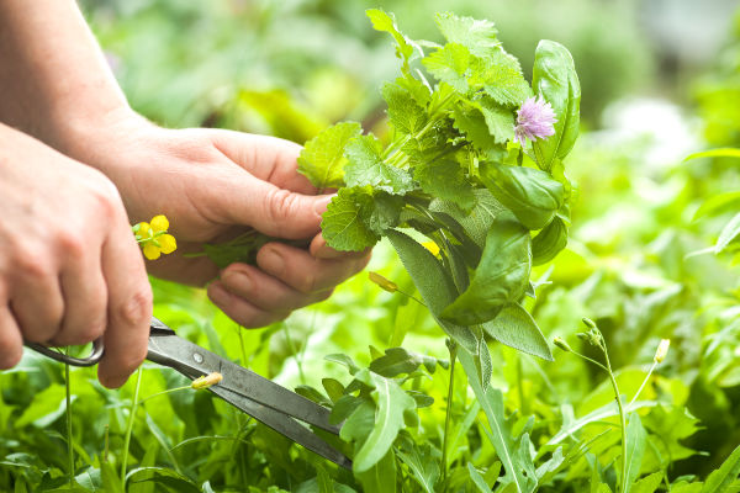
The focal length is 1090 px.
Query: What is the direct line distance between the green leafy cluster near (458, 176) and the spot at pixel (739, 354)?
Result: 25.9 cm
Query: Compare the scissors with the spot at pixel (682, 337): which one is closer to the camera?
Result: The scissors
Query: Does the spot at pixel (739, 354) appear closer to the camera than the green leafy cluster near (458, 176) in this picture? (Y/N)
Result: N
